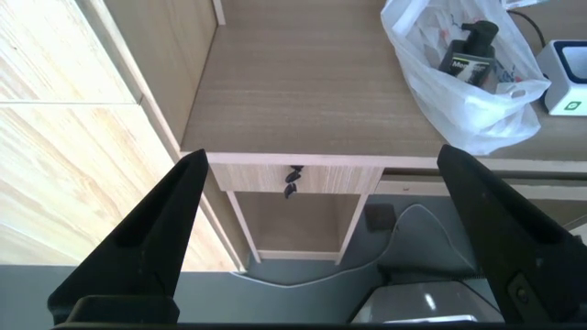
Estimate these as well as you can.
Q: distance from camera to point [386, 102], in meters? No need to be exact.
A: 0.50 m
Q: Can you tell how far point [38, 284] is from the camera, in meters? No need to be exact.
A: 1.07 m
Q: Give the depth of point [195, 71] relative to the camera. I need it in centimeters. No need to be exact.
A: 50 cm
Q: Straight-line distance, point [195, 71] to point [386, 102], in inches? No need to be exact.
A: 13 in
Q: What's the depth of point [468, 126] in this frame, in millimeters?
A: 387 mm
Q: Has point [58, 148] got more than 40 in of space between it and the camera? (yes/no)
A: No
